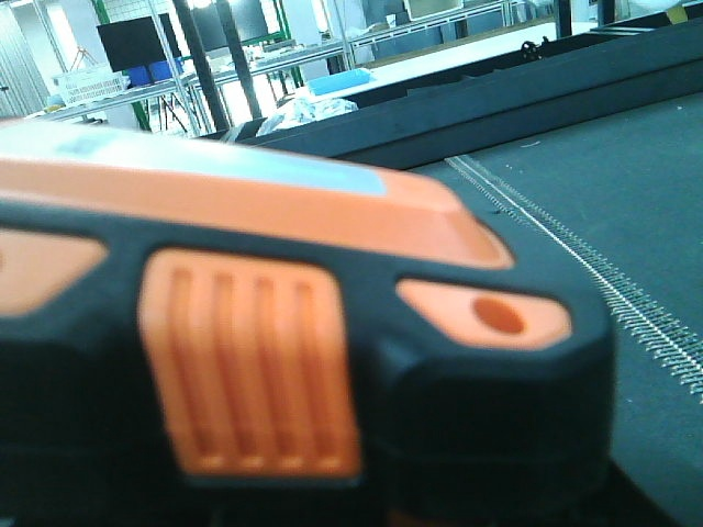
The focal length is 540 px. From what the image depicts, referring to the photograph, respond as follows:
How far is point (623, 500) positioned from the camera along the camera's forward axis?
0.073m

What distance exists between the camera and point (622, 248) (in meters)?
0.389

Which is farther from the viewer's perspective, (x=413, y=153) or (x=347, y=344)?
(x=413, y=153)

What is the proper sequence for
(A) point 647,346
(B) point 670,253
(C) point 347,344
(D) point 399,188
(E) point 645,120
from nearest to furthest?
(C) point 347,344 < (D) point 399,188 < (A) point 647,346 < (B) point 670,253 < (E) point 645,120

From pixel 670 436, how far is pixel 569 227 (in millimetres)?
222

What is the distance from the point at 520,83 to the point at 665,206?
294mm

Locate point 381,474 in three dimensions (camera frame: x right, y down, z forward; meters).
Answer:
(0.004, 0.027, 0.065)

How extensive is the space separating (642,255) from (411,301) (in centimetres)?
36.5

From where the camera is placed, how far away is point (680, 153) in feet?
1.715

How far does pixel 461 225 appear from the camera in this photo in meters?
0.081

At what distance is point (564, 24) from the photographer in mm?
1565

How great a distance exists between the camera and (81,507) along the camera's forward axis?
0.061m

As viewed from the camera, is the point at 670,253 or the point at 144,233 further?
the point at 670,253

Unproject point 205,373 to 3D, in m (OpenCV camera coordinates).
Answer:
(-0.016, 0.014, 0.061)

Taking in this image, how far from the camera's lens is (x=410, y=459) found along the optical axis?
61 millimetres

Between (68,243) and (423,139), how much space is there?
0.648m

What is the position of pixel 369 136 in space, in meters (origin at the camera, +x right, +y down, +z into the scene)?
(0.023, -0.139, 0.680)

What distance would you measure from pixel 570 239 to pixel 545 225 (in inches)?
1.44

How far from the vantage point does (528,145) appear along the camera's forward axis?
0.659 metres

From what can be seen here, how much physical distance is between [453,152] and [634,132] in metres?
0.203

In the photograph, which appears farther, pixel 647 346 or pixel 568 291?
pixel 647 346

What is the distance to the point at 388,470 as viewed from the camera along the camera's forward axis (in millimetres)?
63

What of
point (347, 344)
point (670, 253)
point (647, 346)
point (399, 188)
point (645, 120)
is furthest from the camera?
point (645, 120)
